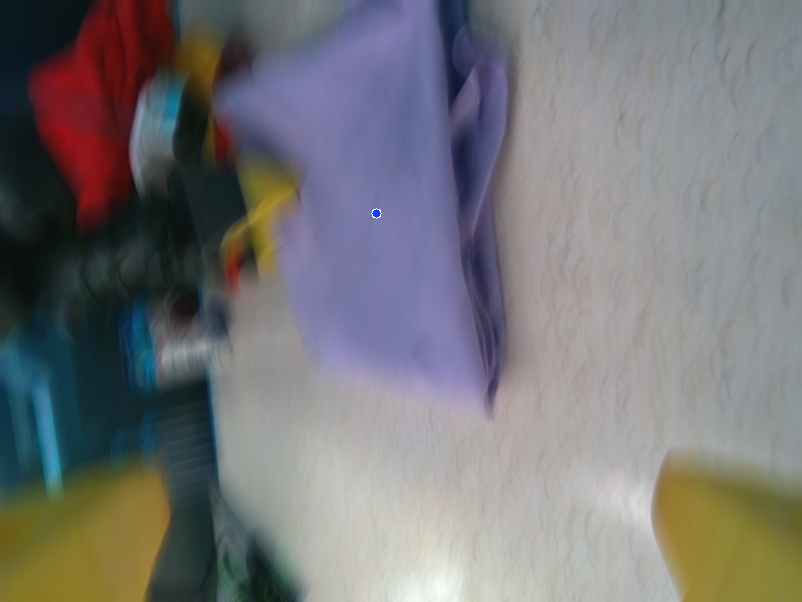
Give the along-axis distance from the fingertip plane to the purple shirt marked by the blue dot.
18.4 cm
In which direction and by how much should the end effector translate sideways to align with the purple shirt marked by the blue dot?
left 1.6 cm
